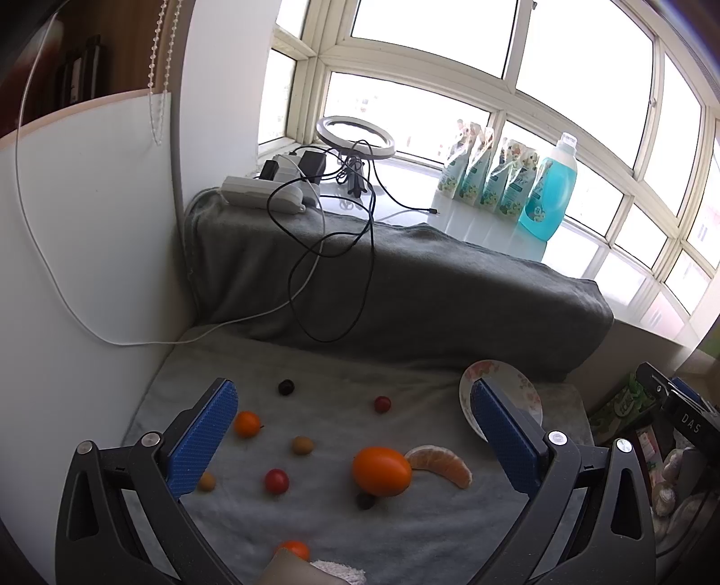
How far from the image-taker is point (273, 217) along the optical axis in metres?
0.372

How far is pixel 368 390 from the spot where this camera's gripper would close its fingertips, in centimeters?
30.4

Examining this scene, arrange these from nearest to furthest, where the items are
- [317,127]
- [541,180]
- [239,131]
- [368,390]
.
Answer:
1. [368,390]
2. [239,131]
3. [541,180]
4. [317,127]

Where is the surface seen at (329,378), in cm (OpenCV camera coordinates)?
(-4.0, 12.4, 41.8)

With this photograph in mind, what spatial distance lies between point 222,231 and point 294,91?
754 millimetres

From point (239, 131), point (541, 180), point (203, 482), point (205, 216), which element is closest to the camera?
point (203, 482)

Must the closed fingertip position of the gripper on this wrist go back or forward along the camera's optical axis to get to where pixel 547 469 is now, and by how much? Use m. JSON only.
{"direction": "back", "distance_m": 0.078}

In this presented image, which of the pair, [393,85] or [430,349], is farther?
[393,85]

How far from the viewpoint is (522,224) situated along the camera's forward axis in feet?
2.208

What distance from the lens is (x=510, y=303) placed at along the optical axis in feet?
1.289

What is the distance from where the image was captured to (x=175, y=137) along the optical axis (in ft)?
0.912

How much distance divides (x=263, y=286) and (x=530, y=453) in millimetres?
410

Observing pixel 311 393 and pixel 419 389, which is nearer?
pixel 311 393

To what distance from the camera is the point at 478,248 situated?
1.421 feet

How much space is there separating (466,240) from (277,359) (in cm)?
39.0

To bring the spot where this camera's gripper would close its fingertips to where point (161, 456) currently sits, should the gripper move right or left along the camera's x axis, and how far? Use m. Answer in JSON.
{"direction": "left", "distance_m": 0.058}

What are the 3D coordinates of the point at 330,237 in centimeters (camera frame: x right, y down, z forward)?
(-3.3, -8.2, 36.4)

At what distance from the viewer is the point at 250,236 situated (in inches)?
14.30

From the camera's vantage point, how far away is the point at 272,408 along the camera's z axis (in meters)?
0.361

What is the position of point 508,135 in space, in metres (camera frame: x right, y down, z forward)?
(0.623, -0.662, 0.852)

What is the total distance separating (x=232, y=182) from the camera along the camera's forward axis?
35.6cm

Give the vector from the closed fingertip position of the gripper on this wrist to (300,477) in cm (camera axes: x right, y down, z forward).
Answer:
(-6.8, 19.2, 16.4)

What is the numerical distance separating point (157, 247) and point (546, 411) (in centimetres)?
72.6

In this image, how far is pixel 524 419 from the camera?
7.4 cm

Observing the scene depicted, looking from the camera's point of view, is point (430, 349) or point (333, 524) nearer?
point (333, 524)

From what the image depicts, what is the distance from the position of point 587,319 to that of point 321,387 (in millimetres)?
504

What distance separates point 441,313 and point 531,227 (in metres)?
0.474
